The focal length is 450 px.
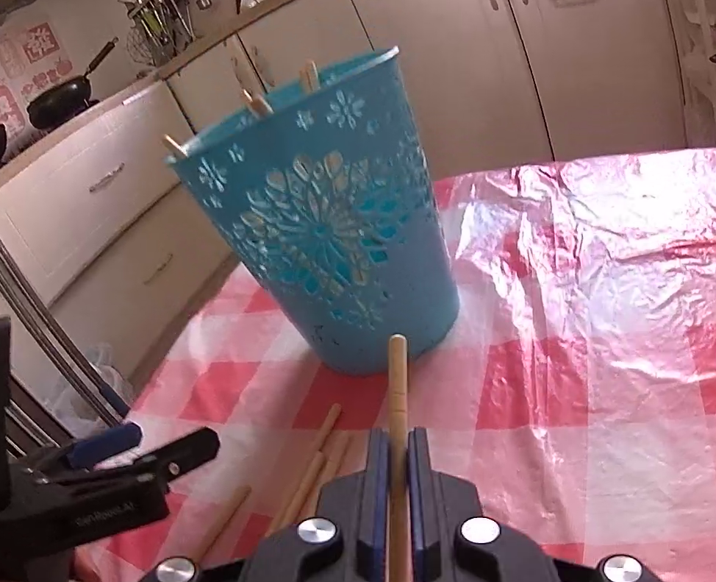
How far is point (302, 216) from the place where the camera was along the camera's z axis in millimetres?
199

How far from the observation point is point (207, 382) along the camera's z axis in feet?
1.08

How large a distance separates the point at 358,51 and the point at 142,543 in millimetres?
1175

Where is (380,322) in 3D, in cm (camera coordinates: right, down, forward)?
(1.2, 1.7, 24.0)

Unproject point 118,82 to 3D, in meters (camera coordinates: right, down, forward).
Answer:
(-1.124, -0.982, 1.732)

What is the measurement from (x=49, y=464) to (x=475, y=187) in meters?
0.39

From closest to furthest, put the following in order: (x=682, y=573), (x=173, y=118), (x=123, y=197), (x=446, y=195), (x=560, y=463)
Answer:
(x=682, y=573), (x=560, y=463), (x=446, y=195), (x=123, y=197), (x=173, y=118)

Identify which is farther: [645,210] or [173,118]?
[173,118]

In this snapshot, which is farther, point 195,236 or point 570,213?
point 195,236

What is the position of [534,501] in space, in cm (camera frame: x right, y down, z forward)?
(7.1, 8.5, 15.9)

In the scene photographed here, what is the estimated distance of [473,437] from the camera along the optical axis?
199 mm

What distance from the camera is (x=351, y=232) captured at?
0.21 metres

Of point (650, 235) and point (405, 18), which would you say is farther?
point (405, 18)

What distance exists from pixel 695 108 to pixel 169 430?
111.3 cm

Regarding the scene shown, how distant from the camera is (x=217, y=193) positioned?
0.647ft

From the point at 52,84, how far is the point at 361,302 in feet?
6.59

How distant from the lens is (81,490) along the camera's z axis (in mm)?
149

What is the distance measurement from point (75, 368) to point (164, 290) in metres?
0.75

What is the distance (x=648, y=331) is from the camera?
0.647 feet

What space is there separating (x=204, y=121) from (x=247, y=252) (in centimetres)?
138.9

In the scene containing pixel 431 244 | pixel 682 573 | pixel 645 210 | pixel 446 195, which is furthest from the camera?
pixel 446 195

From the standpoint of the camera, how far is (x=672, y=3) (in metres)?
0.67

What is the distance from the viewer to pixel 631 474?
14.6cm
